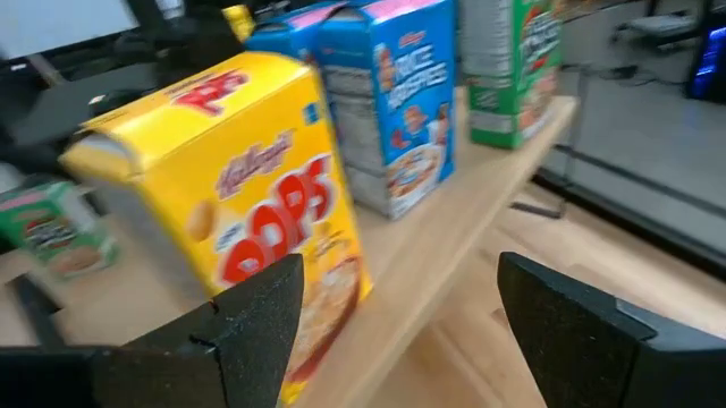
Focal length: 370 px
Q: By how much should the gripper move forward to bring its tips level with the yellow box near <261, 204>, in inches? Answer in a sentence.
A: The yellow box near <261, 204> lies ahead of the gripper tips, along the gripper axis, by 0.9 inches.
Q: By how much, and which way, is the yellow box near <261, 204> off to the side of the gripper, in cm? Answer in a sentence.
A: With respect to the gripper tips, the lateral displacement of the yellow box near <261, 204> is 4.8 centimeters left.
